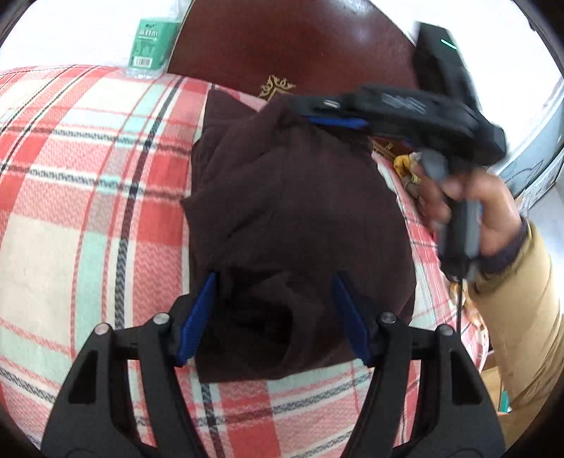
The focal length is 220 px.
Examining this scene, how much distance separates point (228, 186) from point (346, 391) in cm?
18.8

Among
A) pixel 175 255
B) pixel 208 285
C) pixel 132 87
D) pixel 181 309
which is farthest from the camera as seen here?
pixel 132 87

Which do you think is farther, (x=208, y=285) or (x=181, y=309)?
(x=208, y=285)

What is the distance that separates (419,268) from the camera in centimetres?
30.0

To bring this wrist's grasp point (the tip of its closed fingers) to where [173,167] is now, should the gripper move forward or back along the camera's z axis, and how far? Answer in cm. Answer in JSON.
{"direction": "forward", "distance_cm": 3.6}

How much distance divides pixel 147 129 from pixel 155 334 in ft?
0.630

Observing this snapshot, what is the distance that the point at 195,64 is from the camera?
228 mm

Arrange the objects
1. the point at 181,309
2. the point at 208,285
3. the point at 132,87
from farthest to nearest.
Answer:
the point at 132,87 > the point at 208,285 > the point at 181,309

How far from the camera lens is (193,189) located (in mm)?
161

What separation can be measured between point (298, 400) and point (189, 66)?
1.295ft

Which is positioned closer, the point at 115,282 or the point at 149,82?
the point at 115,282

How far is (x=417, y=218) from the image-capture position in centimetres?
39.5

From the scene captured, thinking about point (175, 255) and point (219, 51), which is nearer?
point (175, 255)

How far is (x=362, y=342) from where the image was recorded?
2.74 inches

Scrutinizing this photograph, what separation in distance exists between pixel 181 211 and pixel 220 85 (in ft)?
0.745

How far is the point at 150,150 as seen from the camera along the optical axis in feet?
0.532

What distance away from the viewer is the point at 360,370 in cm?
15.4

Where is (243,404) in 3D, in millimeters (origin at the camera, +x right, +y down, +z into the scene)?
(-21, 115, 103)

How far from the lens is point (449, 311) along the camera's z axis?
303 millimetres

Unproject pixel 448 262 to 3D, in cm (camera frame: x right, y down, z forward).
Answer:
(14.3, 3.0, 13.7)

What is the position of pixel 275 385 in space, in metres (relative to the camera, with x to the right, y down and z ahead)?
(-0.001, 0.110, 0.121)

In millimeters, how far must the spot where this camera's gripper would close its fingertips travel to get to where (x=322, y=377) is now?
93

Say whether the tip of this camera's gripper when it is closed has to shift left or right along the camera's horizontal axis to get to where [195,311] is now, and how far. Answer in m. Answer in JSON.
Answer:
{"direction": "left", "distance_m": 0.033}

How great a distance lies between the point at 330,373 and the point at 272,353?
65mm

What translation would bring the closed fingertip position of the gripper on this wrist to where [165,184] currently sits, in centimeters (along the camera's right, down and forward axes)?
(-8.7, -6.8, 2.4)

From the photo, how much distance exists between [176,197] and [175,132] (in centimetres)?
8.3

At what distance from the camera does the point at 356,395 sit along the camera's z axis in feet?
0.452
